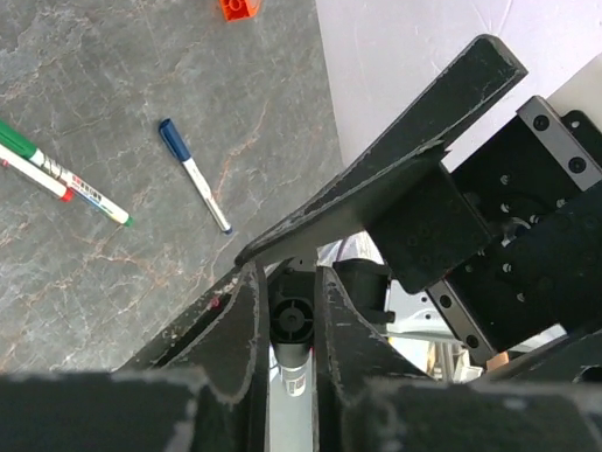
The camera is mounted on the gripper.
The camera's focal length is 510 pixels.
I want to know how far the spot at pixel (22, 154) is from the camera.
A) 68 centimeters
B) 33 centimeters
B
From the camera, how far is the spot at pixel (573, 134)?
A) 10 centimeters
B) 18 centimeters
B
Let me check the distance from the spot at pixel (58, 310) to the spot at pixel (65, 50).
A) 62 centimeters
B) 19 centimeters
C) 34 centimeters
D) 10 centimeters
B
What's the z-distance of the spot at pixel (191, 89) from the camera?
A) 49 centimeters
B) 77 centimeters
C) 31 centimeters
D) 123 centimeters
A
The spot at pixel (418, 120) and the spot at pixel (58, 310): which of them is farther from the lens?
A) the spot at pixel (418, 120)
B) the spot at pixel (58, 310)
B
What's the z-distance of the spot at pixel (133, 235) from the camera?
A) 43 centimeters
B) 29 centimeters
A
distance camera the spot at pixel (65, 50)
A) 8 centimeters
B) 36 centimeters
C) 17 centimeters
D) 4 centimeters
B
